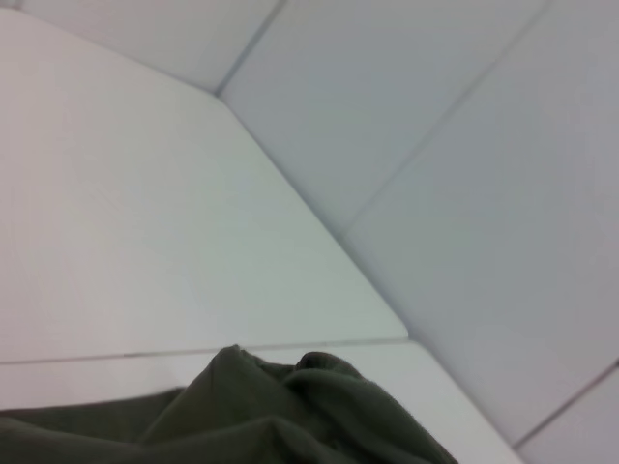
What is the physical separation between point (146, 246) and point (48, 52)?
35.2 cm

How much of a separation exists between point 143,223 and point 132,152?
0.142 metres

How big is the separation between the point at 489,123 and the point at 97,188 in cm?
49.8

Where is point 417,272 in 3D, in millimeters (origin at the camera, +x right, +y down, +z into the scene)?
(160, 51, 822)

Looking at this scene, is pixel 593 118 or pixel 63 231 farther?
pixel 593 118

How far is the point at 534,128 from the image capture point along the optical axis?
0.741 m

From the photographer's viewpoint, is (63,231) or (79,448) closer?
(79,448)

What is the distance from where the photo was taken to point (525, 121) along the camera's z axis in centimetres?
74.8

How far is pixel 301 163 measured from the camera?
0.963 m

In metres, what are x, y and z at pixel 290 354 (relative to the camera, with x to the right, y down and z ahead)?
(-0.012, 0.114, 0.566)

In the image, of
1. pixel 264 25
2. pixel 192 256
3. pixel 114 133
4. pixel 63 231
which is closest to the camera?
pixel 63 231

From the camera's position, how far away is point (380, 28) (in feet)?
2.892

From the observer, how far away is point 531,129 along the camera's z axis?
0.743m

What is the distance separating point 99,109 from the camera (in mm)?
711

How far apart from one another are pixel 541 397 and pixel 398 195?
0.322 meters

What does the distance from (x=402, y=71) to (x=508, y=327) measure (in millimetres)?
388

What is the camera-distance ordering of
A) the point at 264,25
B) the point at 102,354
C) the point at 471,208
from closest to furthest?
1. the point at 102,354
2. the point at 471,208
3. the point at 264,25

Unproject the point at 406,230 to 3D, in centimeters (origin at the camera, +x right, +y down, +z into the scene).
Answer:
(14.7, -0.8, 83.7)

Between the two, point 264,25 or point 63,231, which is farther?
point 264,25

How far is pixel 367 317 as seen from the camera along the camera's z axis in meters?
0.752

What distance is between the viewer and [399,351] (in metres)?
0.735

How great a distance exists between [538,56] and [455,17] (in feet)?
0.435

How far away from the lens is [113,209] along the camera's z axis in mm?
562
